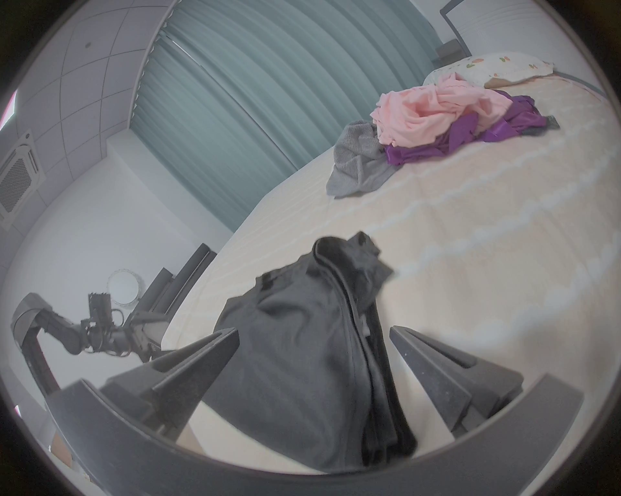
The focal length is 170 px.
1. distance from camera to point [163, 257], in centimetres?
188.4 centimetres
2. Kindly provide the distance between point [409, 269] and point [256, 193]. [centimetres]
209.3 centimetres
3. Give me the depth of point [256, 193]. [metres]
1.964 metres
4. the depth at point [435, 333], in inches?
3.6 inches
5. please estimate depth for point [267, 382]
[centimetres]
13.3 centimetres
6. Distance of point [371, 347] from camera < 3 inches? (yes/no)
No
